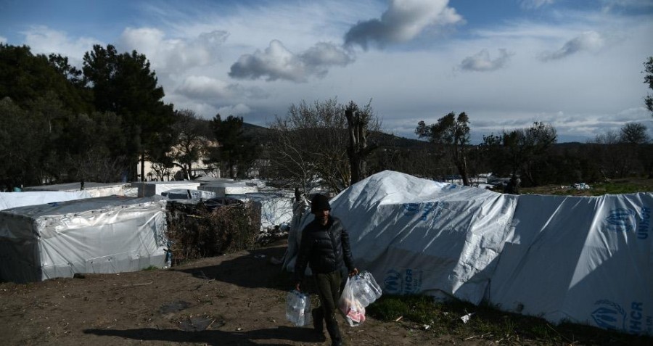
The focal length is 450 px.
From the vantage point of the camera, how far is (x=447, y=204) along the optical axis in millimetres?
6660

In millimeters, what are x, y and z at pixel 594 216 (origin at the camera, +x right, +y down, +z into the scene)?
(3337, 542, 5566)

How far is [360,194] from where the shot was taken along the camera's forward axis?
7.54 m

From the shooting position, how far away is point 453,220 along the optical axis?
639cm

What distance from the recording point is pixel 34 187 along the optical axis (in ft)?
67.8

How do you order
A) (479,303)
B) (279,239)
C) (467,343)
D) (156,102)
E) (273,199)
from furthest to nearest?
(156,102), (273,199), (279,239), (479,303), (467,343)

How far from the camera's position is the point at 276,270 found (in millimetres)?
8117

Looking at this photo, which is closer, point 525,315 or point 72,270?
point 525,315

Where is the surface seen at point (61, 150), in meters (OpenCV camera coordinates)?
(-16.66, -1.41, 28.09)

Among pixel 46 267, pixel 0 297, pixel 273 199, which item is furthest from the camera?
pixel 273 199

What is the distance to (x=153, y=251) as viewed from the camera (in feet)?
37.7

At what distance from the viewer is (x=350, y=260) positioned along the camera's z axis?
15.6 ft

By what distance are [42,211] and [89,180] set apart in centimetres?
1983

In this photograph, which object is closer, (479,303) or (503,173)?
(479,303)

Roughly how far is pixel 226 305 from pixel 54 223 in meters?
5.38

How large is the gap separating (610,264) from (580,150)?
45.4 m

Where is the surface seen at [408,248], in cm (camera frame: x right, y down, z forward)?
(117, 108, 641)

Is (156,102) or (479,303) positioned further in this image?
(156,102)

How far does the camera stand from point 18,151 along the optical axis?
85.7 feet

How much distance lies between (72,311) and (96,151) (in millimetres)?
26101

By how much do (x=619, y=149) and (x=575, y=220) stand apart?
1797 inches

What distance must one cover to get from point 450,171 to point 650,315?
70.4 ft

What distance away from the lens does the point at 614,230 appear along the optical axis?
17.5 feet
